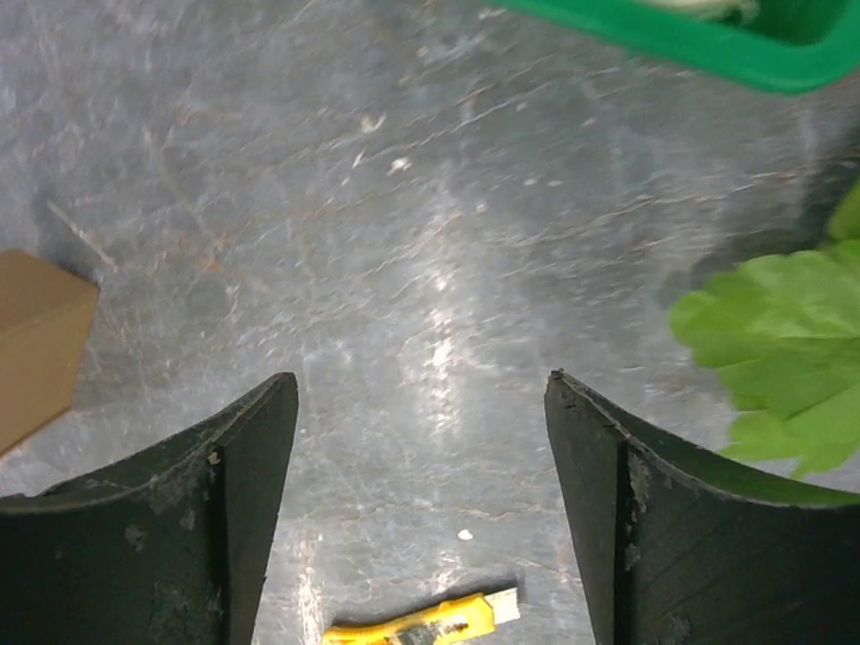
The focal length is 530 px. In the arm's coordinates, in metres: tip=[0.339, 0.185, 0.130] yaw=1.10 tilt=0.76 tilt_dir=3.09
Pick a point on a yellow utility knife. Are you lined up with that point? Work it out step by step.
Yellow utility knife: at (454, 621)
Spot straight below the gripper: (507, 314)
Error right in the image ≈ -0.025 m
Error up in the image ≈ -0.181 m
Image right, in the arm's axes = (cos(yaw), sin(yaw)) = (cos(1.10), sin(1.10)) = (0.454, 0.891)
Image up, in the arm's axes = (-sin(yaw), cos(yaw)) = (-0.891, 0.454)
Move = error right × image right + error up × image up = -0.025 × (0.454, 0.891) + (-0.181) × (-0.891, 0.454) = (0.150, -0.104) m
Target = tip + move = (0.339, 0.185) + (0.150, -0.104) = (0.489, 0.081) m
Length of the move = √(0.150² + (-0.104)²) = 0.183 m
Lined up (within 0.02 m)? 0.183 ≥ 0.02, so no
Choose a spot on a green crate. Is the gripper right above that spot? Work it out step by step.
Green crate: at (798, 46)
Spot straight below the gripper: (507, 314)
Error right in the image ≈ 0.095 m
Error up in the image ≈ 0.094 m
Image right, in the arm's axes = (cos(yaw), sin(yaw)) = (cos(1.10), sin(1.10)) = (0.454, 0.891)
Image up, in the arm's axes = (-sin(yaw), cos(yaw)) = (-0.891, 0.454)
Move = error right × image right + error up × image up = 0.095 × (0.454, 0.891) + 0.094 × (-0.891, 0.454) = (-0.041, 0.127) m
Target = tip + move = (0.339, 0.185) + (-0.041, 0.127) = (0.298, 0.312) m
Length of the move = √((-0.041)² + 0.127²) = 0.133 m
Lined up (within 0.02 m)? 0.133 ≥ 0.02, so no
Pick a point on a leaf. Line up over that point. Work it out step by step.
Leaf: at (774, 323)
Spot straight below the gripper: (507, 314)
Error right in the image ≈ 0.105 m
Error up in the image ≈ 0.009 m
Image right, in the arm's axes = (cos(yaw), sin(yaw)) = (cos(1.10), sin(1.10)) = (0.454, 0.891)
Image up, in the arm's axes = (-sin(yaw), cos(yaw)) = (-0.891, 0.454)
Move = error right × image right + error up × image up = 0.105 × (0.454, 0.891) + 0.009 × (-0.891, 0.454) = (0.040, 0.098) m
Target = tip + move = (0.339, 0.185) + (0.040, 0.098) = (0.379, 0.283) m
Length of the move = √(0.040² + 0.098²) = 0.106 m
Lined up to begin with (within 0.02 m)? 0.106 ≥ 0.02, so no
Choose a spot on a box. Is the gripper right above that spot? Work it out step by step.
Box: at (46, 303)
Spot straight below the gripper: (507, 314)
Error right in the image ≈ -0.277 m
Error up in the image ≈ -0.003 m
Image right, in the arm's axes = (cos(yaw), sin(yaw)) = (cos(1.10), sin(1.10)) = (0.454, 0.891)
Image up, in the arm's axes = (-sin(yaw), cos(yaw)) = (-0.891, 0.454)
Move = error right × image right + error up × image up = -0.277 × (0.454, 0.891) + (-0.003) × (-0.891, 0.454) = (-0.123, -0.248) m
Target = tip + move = (0.339, 0.185) + (-0.123, -0.248) = (0.216, -0.063) m
Length of the move = √((-0.123)² + (-0.248)²) = 0.277 m
Lined up (within 0.02 m)? 0.277 ≥ 0.02, so no
